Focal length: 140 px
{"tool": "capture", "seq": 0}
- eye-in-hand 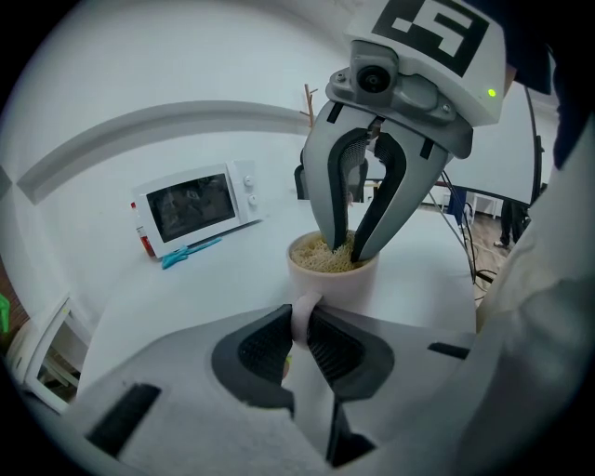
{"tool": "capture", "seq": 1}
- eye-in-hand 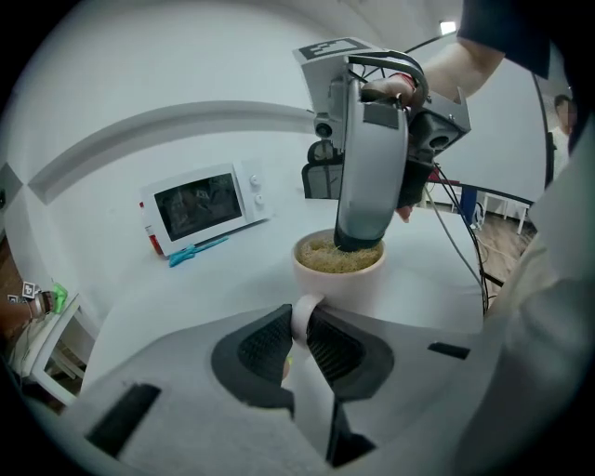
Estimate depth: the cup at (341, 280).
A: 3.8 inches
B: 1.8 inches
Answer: A
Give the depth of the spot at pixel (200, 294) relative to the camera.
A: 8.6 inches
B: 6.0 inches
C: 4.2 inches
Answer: A
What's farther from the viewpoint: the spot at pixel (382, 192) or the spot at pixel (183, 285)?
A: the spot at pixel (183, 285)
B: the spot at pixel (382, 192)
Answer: A
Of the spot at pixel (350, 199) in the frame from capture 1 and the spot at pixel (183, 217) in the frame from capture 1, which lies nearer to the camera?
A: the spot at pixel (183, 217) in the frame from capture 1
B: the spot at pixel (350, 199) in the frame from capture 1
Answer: B
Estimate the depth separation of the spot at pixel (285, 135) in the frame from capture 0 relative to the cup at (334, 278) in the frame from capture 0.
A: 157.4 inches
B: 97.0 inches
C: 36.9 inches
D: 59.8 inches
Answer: C
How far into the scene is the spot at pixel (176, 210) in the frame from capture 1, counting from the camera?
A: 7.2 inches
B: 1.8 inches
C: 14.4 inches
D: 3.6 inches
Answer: C
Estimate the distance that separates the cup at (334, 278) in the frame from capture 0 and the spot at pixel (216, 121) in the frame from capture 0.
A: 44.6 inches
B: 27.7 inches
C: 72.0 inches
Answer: A
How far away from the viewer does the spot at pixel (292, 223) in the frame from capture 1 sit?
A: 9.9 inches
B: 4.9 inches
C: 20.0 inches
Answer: C
